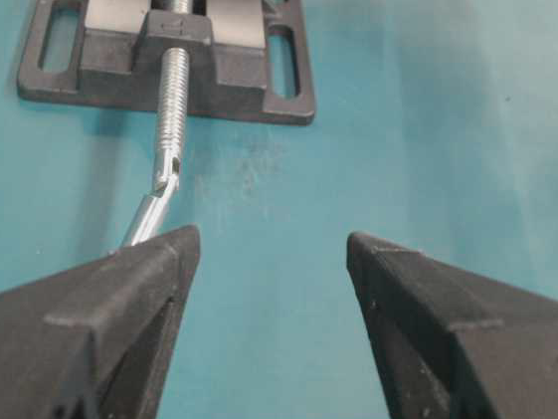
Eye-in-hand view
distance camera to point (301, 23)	39.3 cm.
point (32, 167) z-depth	29.7 cm.
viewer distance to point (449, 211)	33.6 cm.
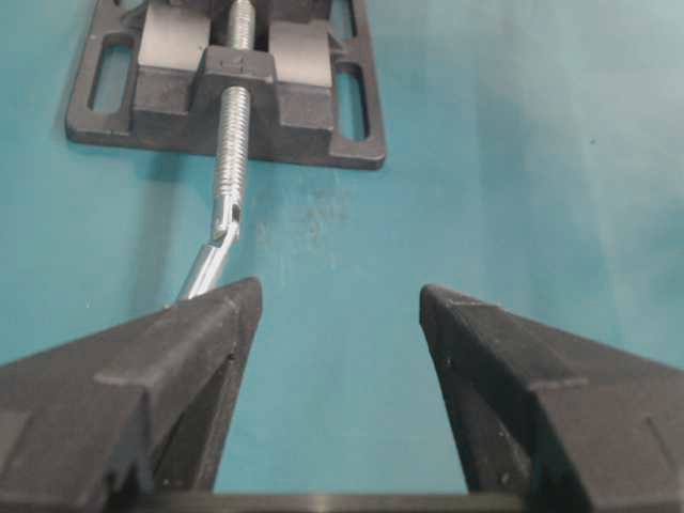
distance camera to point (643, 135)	41.0 cm.
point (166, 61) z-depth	32.9 cm.
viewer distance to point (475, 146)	37.5 cm.
